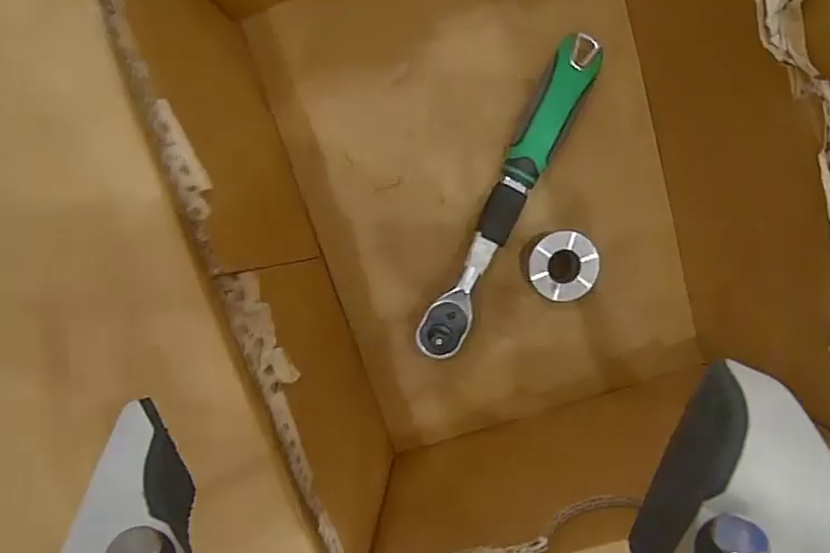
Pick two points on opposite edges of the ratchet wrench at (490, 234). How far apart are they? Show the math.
Physical size ≈ 20.8 cm
Edges: (429, 357), (589, 37)
Size in the image = sqrt((589 - 429)^2 + (357 - 37)^2) = 358 px
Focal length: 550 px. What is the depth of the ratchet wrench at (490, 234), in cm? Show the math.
Distance = focal length * physical size / size in the image = 550 * 20.8 / 358 = 32.0 cm
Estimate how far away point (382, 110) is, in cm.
32.1
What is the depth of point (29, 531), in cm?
19.1
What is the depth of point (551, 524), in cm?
24.8
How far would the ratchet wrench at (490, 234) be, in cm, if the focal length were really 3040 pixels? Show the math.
Distance = focal length * physical size / size in the image = 3040 * 20.8 / 358 = 176.6 cm
